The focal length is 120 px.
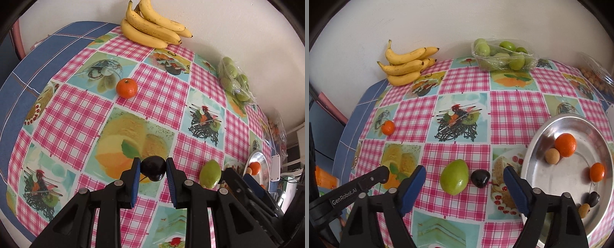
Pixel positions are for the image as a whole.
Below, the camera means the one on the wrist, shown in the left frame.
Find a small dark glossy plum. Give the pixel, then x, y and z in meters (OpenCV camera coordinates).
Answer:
[152,167], at (0.001, 0.037, 0.112)

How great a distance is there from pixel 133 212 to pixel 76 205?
0.395 ft

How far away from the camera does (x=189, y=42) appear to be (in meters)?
0.308

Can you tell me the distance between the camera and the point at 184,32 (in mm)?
256

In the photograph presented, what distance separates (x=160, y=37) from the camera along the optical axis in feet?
0.795

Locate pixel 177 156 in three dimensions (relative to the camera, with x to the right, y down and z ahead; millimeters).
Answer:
(43, 43, 190)

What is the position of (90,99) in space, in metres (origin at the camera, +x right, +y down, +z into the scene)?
(-0.106, -0.055, 0.178)

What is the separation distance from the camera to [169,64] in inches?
10.31

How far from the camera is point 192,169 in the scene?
19.1 centimetres

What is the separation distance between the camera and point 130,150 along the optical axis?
173mm

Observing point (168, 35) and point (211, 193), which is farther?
point (168, 35)

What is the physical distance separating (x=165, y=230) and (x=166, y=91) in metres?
0.257

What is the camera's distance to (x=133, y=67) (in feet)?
0.740

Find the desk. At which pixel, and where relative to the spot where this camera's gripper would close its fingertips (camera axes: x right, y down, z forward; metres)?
[152, 91], offset (0.001, -0.111, 0.089)

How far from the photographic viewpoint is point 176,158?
7.42 inches

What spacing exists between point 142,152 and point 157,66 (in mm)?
199

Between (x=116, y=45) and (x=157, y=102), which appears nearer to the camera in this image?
(x=157, y=102)

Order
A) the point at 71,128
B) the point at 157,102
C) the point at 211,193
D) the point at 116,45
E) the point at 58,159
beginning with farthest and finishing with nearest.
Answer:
the point at 116,45 > the point at 157,102 > the point at 71,128 > the point at 58,159 > the point at 211,193

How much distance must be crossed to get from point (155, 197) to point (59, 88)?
0.267 meters
